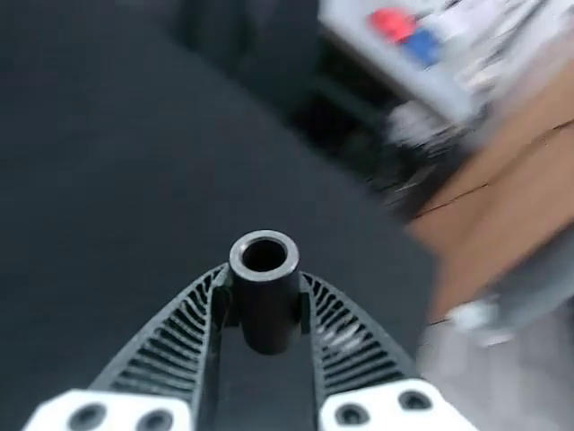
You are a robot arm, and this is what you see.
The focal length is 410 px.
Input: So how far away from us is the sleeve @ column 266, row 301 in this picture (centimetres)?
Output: Around 11 centimetres.
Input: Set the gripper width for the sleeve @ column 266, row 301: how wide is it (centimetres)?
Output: Around 2 centimetres.
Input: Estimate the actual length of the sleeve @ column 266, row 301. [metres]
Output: Around 0.04 metres.
